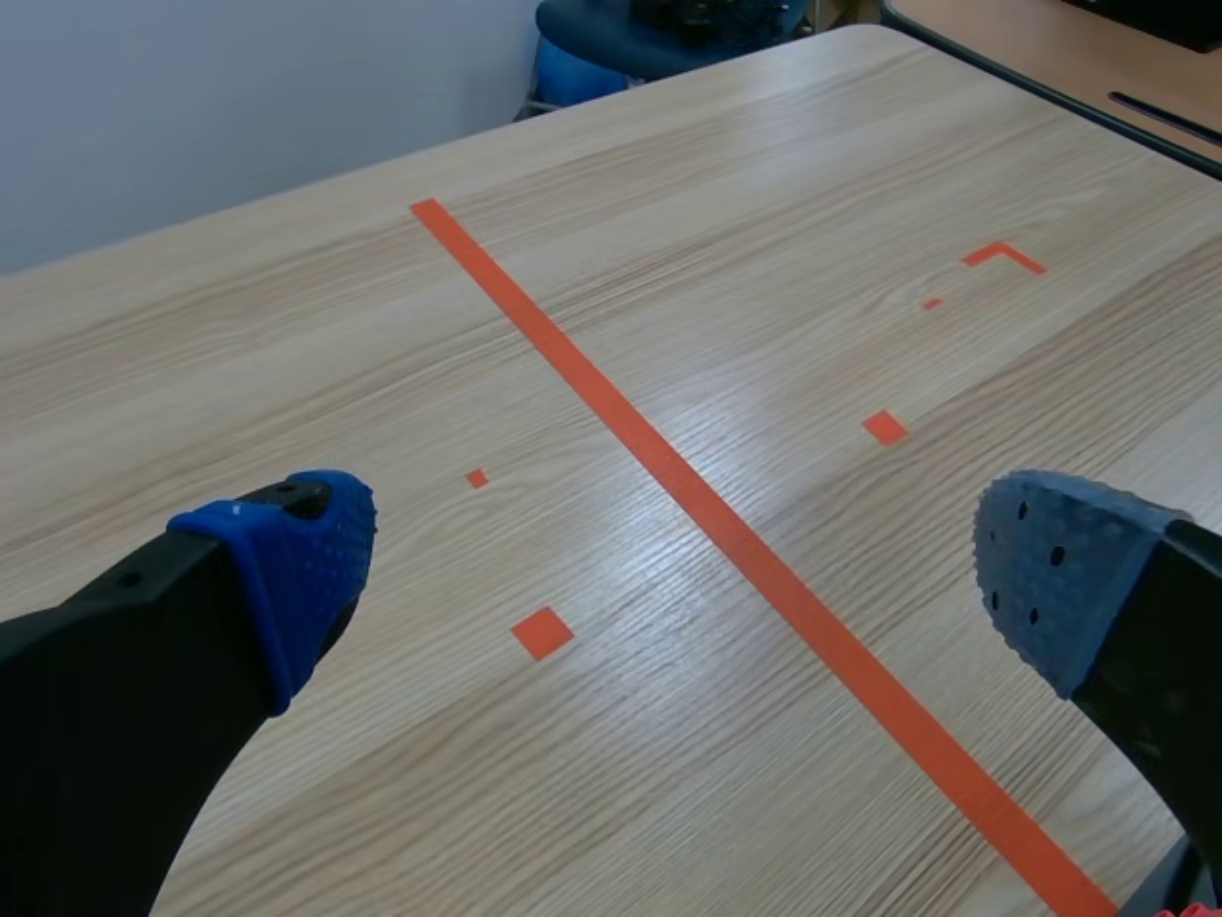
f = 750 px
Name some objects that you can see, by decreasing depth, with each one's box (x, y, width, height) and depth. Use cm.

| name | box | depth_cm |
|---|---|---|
| orange tape strip | [962, 243, 84, 32] | 51.2 |
| orange tape square | [863, 411, 44, 36] | 40.3 |
| orange tape square | [512, 608, 63, 53] | 32.0 |
| orange tape strip | [412, 201, 705, 716] | 27.8 |

